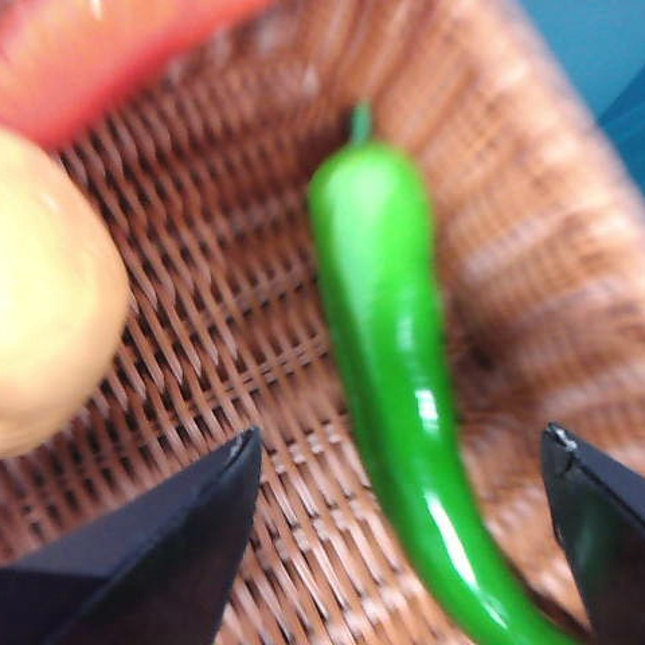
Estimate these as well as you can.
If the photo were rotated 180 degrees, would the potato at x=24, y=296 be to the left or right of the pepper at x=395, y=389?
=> right
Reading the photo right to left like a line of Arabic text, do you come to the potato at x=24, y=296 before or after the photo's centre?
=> after
